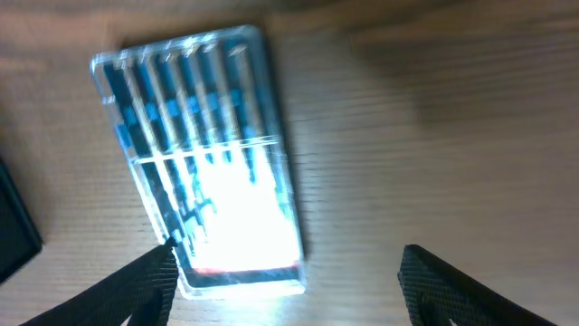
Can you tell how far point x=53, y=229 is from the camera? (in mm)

174 mm, roughly.

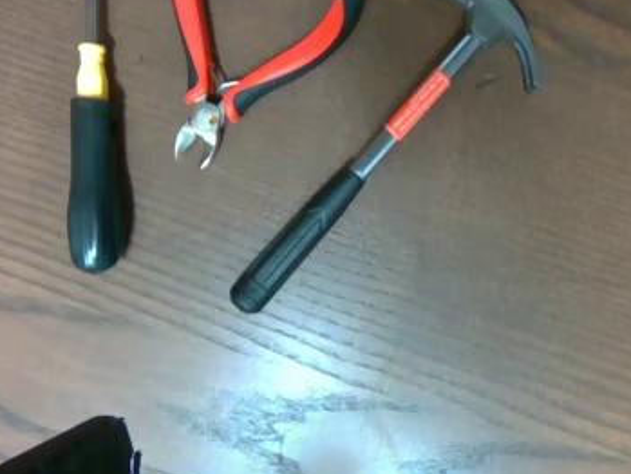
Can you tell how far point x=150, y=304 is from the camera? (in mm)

294 mm, roughly.

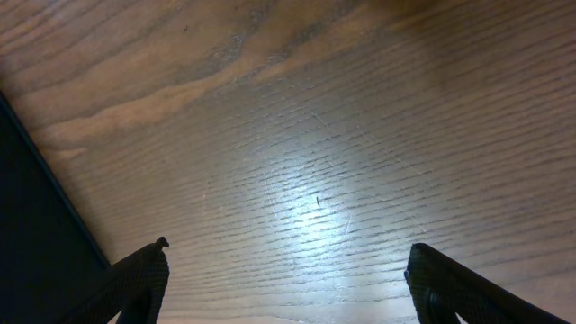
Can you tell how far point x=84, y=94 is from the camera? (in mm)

196 mm, roughly.

